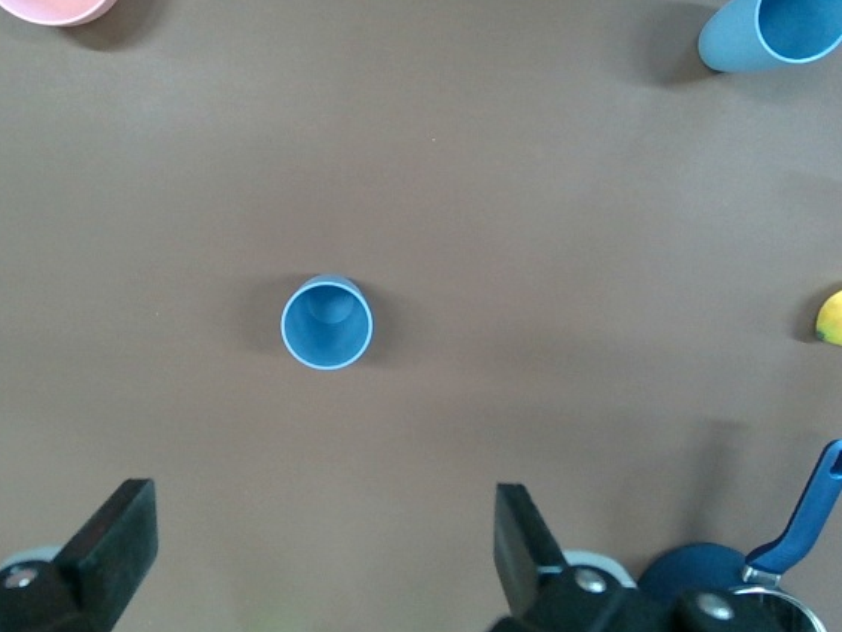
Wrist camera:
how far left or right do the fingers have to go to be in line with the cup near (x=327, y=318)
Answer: Around 3 cm left.
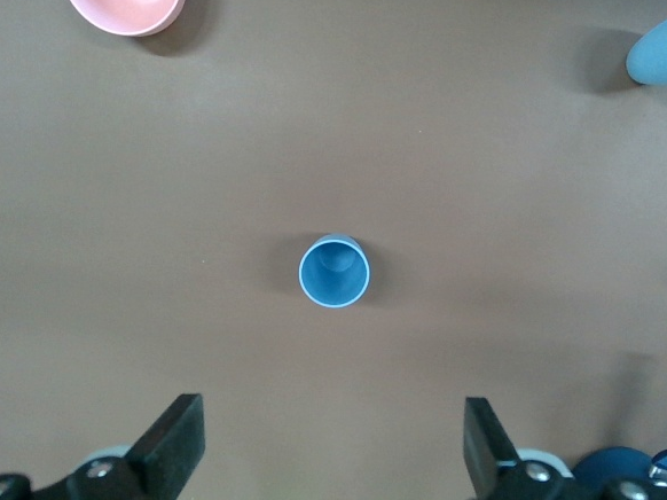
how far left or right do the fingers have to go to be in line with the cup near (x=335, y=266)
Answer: Around 3 cm left.
